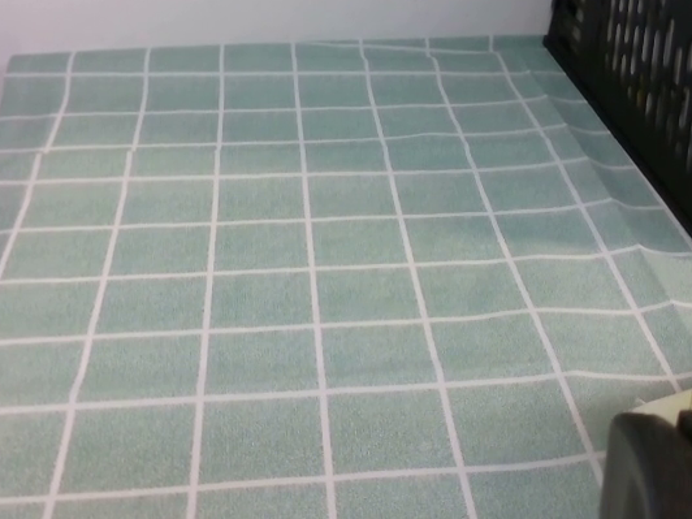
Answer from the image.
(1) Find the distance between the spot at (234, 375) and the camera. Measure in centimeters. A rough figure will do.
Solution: roughly 32 cm
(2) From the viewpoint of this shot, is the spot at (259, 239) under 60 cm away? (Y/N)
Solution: Y
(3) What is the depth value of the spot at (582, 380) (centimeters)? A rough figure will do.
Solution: roughly 32 cm
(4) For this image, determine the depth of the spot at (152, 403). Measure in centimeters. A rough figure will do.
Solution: roughly 31 cm
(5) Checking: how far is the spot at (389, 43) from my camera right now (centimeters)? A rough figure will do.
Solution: roughly 57 cm
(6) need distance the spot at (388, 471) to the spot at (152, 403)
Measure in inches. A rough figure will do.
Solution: roughly 4 in
